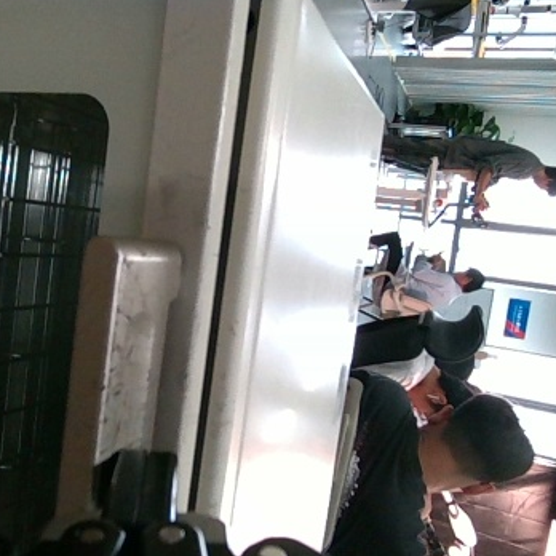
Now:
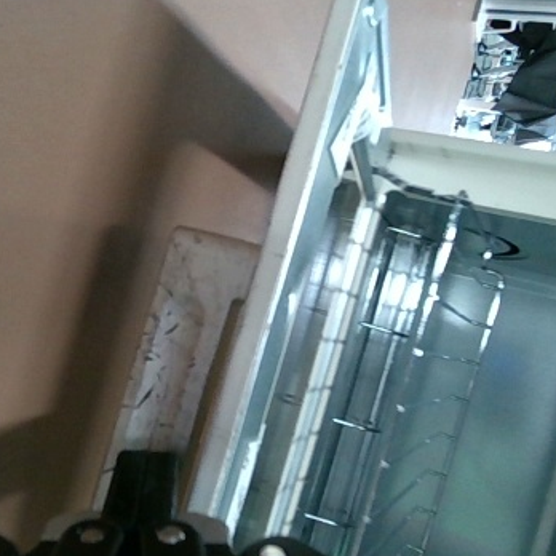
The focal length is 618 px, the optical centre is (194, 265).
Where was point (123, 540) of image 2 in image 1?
on the gripper
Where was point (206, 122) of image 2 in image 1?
out of view
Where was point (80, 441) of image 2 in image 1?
out of view
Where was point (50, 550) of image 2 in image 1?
on the gripper
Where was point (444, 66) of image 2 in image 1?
out of view
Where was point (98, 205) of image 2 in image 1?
out of view
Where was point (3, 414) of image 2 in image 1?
out of view
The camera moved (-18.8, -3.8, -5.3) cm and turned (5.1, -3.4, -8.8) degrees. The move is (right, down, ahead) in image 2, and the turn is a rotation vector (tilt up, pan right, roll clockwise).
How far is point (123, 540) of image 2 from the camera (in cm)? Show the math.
Match in image 1: it moves with the camera, so can't triangulate
Estimated depth ≈ 11.3 cm
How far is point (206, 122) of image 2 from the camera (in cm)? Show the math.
Match in image 1: out of view, so can't triangulate
Estimated depth ≈ 22.6 cm
